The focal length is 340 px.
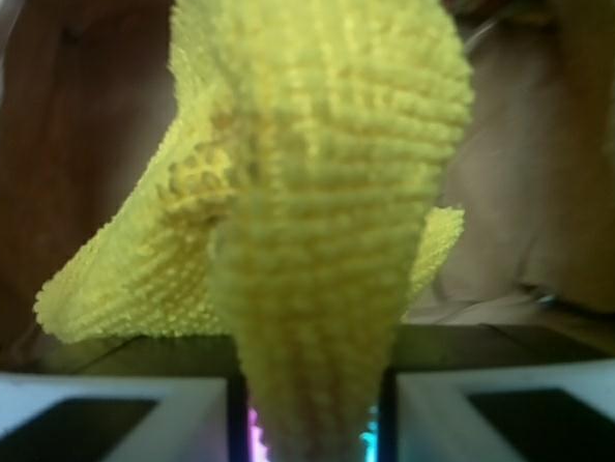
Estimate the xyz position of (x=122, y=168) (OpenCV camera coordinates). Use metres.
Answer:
(-0.094, -0.032, 0.169)

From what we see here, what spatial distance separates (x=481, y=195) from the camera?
18.0 centimetres

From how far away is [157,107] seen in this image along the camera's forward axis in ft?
0.56

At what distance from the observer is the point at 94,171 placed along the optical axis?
0.552 feet

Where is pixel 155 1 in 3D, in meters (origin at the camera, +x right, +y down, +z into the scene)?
(-0.079, -0.119, 0.168)

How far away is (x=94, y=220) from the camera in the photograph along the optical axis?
6.65 inches

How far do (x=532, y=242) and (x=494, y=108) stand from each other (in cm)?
7.5

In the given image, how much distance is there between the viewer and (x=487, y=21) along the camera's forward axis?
177 millimetres

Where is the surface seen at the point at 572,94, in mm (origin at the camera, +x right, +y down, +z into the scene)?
(143, -74, 176)

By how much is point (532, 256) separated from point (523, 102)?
83 millimetres

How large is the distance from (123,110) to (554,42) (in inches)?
9.22

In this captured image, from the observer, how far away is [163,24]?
0.17 metres

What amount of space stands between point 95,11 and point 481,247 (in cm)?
23.5

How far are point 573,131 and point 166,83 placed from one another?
8.54 inches

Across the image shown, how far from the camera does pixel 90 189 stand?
16.8 cm

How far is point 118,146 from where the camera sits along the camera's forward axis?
0.554ft

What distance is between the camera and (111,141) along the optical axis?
16.8cm
